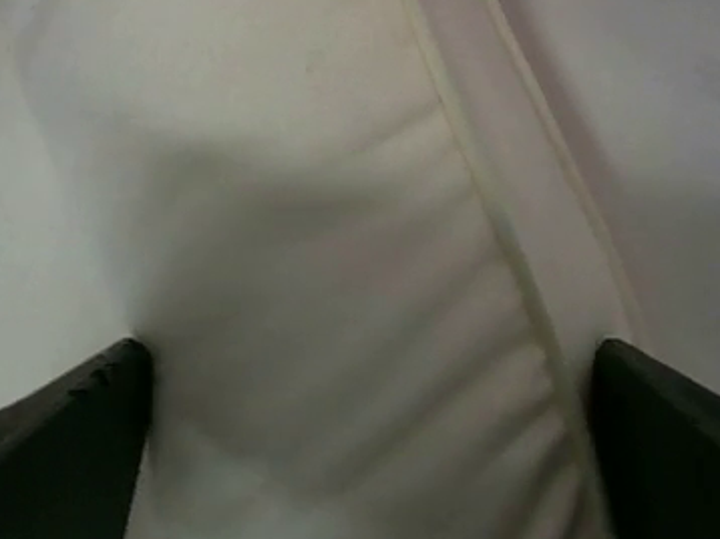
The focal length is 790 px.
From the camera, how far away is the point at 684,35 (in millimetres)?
148

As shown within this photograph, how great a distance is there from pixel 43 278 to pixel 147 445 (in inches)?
1.80

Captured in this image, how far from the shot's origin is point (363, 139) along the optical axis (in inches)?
5.43

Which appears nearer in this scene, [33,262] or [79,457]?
[79,457]

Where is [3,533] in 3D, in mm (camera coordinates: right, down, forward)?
(-40, 30, 91)

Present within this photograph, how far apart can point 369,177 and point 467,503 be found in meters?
0.058

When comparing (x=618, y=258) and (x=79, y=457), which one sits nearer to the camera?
(x=79, y=457)

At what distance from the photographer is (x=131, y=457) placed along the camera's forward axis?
0.137 m

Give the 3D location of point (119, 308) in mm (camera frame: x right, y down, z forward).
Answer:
(-48, 8, 159)

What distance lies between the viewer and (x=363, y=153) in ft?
0.452

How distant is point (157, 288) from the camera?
15.2cm

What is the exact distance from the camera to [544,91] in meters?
0.159

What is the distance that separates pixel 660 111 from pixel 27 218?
134 millimetres

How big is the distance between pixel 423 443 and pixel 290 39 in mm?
75

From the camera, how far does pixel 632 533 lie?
4.93 inches

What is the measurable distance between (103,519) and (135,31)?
0.086 m

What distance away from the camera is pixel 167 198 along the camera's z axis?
14.9 centimetres

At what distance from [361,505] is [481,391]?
0.029 metres

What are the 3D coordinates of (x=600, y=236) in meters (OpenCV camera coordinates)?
(0.047, -0.007, 0.153)

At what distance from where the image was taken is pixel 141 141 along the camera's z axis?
0.150m
